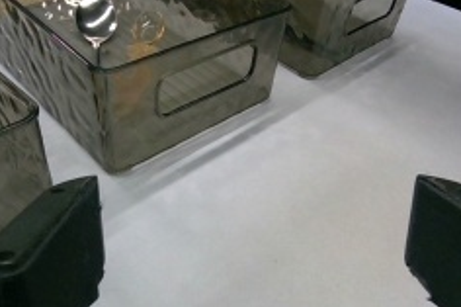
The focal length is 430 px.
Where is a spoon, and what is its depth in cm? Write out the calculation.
Location: (96, 22)
Opposite edges: (76, 25), (114, 9)
Apparent span = sqrt((114 - 76)^2 + (25 - 9)^2) = 41 px
Physical span: about 3.6 cm
Depth = focal length * physical span / apparent span = 430 * 3.6 / 41 = 37.8 cm
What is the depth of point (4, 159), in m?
0.18
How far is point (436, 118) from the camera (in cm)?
34.6
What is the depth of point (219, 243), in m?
0.24
